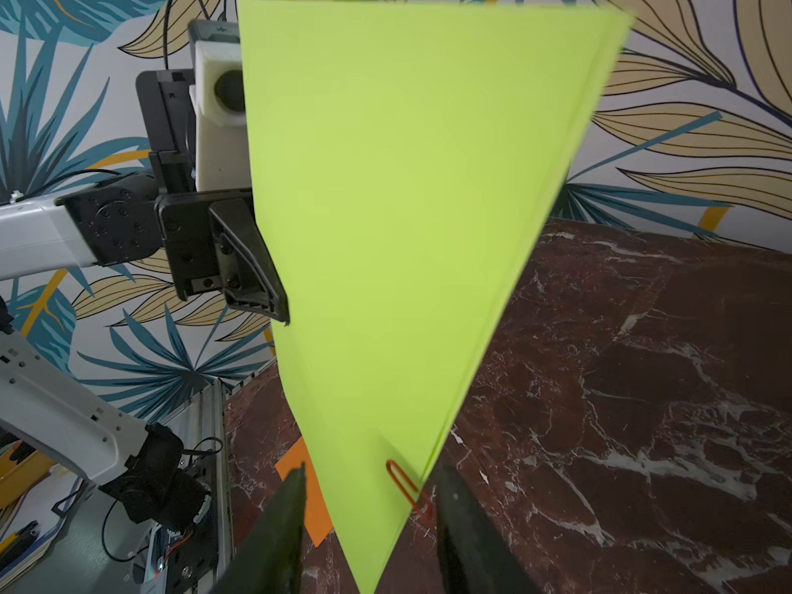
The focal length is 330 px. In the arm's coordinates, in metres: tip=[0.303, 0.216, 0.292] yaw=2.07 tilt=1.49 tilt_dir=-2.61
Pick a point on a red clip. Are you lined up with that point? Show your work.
Red clip: pixel (392, 465)
Spot straight below the gripper: (401, 524)
Gap right in the picture ≈ 0.002 m
Gap up in the picture ≈ 0.012 m
Picture right, in the arm's axes = (cos(yaw), sin(yaw)) = (cos(2.07), sin(2.07)) = (-0.479, 0.878)
Picture up, in the arm's axes = (-sin(yaw), cos(yaw)) = (-0.878, -0.479)
Move = gap right × picture right + gap up × picture up = 0.002 × (-0.479, 0.878) + 0.012 × (-0.878, -0.479) = (-0.011, -0.004) m
Target = tip + move = (0.303, 0.216) + (-0.011, -0.004) = (0.292, 0.212) m
Distance to move = √((-0.011)² + (-0.004)²) = 0.012 m
Lined up (within 0.02 m)? 0.012 < 0.02, so yes
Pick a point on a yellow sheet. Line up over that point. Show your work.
Yellow sheet: pixel (421, 110)
Spot straight below the gripper: (401, 524)
Gap right in the picture ≈ 0.044 m
Gap up in the picture ≈ 0.016 m
Picture right, in the arm's axes = (cos(yaw), sin(yaw)) = (cos(2.07), sin(2.07)) = (-0.479, 0.878)
Picture up, in the arm's axes = (-sin(yaw), cos(yaw)) = (-0.878, -0.479)
Move = gap right × picture right + gap up × picture up = 0.044 × (-0.479, 0.878) + 0.016 × (-0.878, -0.479) = (-0.035, 0.031) m
Target = tip + move = (0.303, 0.216) + (-0.035, 0.031) = (0.268, 0.247) m
Distance to move = √((-0.035)² + 0.031²) = 0.047 m
Lined up before the move (within 0.02 m)? 0.047 ≥ 0.02, so no
